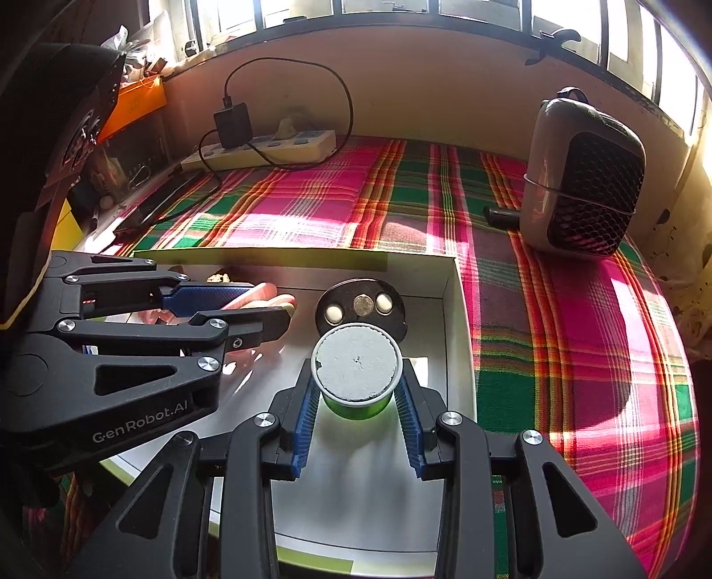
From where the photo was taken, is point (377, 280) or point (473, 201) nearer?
point (377, 280)

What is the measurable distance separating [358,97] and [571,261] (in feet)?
1.214

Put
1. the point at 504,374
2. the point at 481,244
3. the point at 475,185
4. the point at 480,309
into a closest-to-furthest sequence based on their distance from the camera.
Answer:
the point at 504,374 → the point at 480,309 → the point at 481,244 → the point at 475,185

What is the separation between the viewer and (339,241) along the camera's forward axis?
210mm

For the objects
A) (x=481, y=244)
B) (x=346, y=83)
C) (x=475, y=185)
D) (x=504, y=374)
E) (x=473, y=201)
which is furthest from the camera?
(x=346, y=83)

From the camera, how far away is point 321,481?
0.104 m

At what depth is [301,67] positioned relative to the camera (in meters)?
0.314

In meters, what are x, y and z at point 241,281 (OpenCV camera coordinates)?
(-0.077, -0.012, 0.176)

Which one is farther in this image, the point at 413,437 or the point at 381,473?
the point at 381,473

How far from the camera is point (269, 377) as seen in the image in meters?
0.139

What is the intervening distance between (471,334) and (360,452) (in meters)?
0.091

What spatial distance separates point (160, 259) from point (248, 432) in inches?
6.62

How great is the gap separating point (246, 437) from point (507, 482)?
82 millimetres

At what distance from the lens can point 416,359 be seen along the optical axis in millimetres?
141

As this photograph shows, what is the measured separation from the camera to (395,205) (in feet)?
0.786

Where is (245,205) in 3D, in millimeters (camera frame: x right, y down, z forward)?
(-113, -98, 260)

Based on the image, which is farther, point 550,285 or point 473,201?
point 473,201

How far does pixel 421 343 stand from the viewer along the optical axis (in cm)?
14.7

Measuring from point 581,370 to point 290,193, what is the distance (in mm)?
301

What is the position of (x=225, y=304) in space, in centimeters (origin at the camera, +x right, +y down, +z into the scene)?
(-7.1, 0.3, 14.0)

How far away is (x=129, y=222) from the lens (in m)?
0.260

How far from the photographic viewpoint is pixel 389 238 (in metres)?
0.208

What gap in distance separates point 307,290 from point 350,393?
95mm
